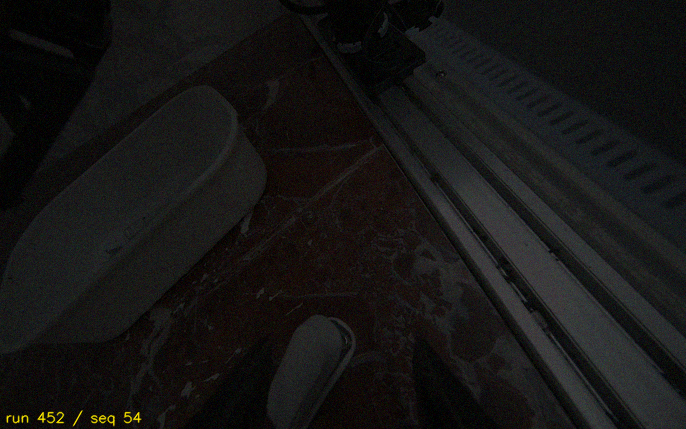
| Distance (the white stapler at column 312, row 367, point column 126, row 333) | 21.9 centimeters |
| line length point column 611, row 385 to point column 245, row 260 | 24.2 centimeters |
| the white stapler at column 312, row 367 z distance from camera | 12.2 centimeters |
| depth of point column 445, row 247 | 16.7 centimeters |
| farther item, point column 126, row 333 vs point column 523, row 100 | point column 126, row 333 |
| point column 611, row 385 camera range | 11.4 centimeters |
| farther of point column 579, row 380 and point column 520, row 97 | point column 520, row 97 |
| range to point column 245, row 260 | 21.9 centimeters |
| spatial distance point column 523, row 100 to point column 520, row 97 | 0.5 centimeters |
